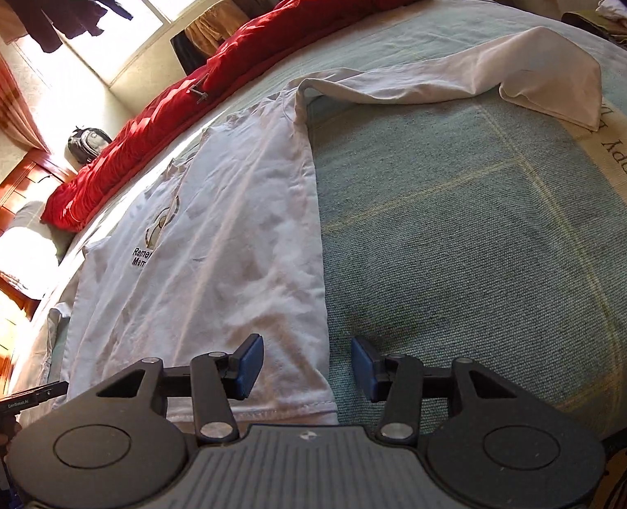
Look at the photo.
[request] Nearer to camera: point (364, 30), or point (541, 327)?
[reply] Point (541, 327).
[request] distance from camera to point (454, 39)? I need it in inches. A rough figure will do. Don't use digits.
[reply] Twelve inches.
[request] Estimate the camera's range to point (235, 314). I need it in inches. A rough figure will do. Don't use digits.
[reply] Eight inches.
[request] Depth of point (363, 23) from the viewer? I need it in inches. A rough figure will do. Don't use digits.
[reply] Twenty-three inches.
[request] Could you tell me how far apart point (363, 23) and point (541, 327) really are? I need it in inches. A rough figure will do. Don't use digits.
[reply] Thirty inches.
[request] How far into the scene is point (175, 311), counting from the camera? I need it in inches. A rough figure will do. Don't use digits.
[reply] Ten inches.
